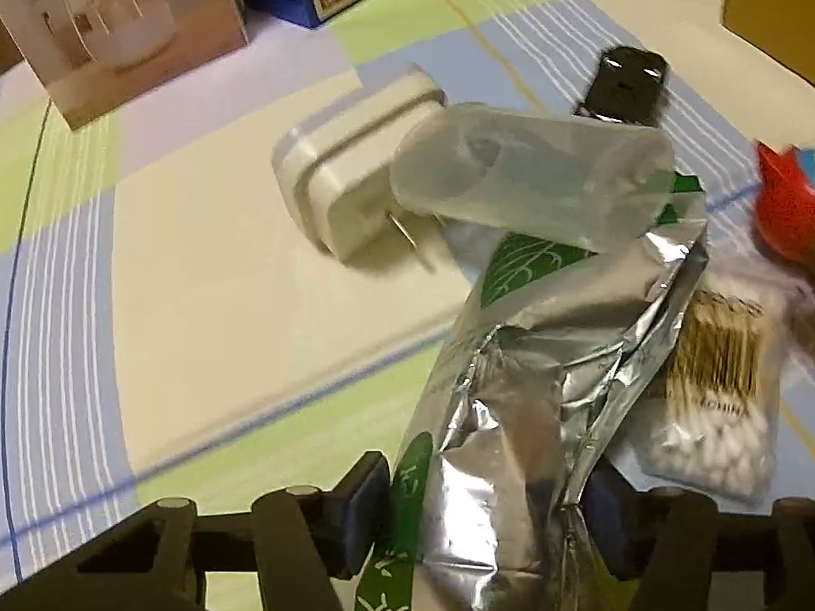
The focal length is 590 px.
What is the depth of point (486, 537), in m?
0.112
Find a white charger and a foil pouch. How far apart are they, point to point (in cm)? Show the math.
White charger: at (334, 159), depth ≈ 17.5 cm
Foil pouch: at (562, 337), depth ≈ 13.7 cm
Offset across the image ≈ 8.5 cm
Depth offset = 17.5 − 13.7 = 3.8 cm
Total distance = √(offset across the image² + depth offset²) = √(8.5² + 3.8²) = 9.3 cm
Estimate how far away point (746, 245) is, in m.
0.212
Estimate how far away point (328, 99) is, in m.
0.276
